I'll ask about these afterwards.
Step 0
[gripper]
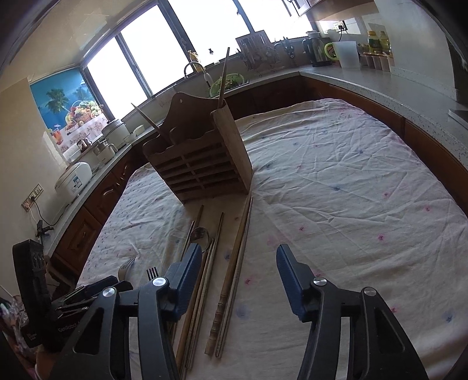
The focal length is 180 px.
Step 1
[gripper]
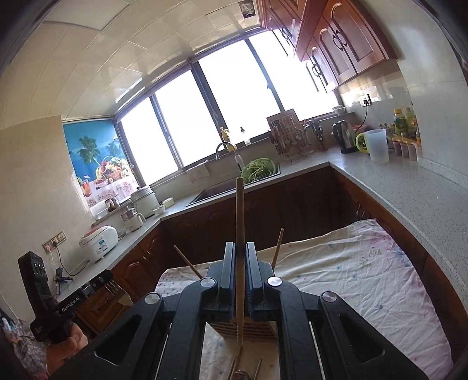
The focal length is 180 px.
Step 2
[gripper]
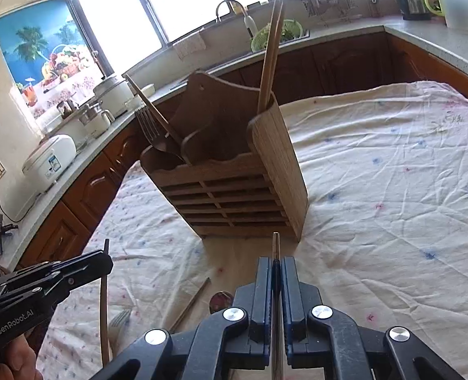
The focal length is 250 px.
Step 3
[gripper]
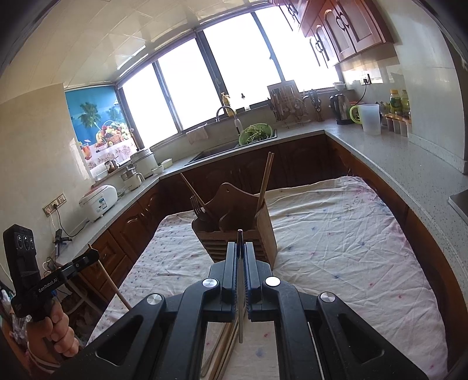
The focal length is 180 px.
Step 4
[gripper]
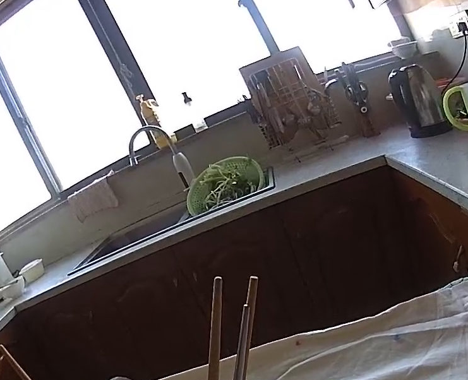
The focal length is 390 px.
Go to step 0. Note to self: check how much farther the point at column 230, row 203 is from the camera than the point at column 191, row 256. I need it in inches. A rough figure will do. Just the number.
7
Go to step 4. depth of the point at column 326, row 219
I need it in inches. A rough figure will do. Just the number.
45
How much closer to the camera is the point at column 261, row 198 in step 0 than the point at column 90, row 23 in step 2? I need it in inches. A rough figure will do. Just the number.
57
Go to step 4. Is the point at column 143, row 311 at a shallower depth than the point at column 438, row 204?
no
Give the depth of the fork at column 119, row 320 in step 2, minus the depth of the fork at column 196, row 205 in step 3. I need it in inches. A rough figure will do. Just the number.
-4
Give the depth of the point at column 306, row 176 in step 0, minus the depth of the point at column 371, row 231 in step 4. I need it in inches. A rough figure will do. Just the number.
-34
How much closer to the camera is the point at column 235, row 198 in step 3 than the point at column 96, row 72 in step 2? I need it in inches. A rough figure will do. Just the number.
61
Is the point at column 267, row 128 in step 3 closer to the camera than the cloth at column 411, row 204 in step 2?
no
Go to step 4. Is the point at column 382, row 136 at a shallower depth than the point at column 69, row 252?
yes
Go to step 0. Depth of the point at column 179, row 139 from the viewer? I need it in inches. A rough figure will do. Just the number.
10
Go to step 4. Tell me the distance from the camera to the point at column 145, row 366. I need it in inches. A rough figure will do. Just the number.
51
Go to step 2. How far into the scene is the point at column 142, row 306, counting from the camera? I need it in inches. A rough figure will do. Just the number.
11
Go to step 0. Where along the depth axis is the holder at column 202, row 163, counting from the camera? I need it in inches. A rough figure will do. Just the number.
10
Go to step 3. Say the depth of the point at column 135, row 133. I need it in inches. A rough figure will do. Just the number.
81
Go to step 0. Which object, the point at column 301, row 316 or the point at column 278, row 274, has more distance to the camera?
point at column 278, row 274
